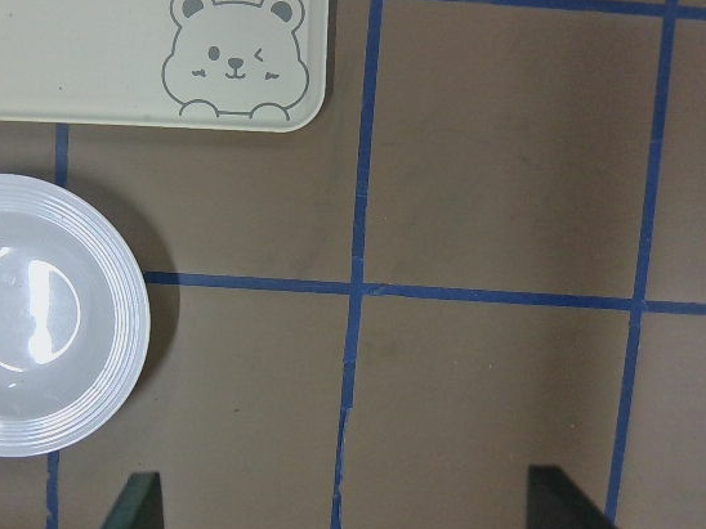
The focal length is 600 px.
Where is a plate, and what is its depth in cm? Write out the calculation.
Location: (17, 314)
Opposite edges: (15, 175), (15, 456)
Apparent span = 456 - 175 = 281 px
True span: about 22.3 cm
Distance = focal length * true span / apparent span = 600 * 22.3 / 281 = 47.6 cm
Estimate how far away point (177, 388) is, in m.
0.50
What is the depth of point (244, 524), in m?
0.52
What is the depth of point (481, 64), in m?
0.48
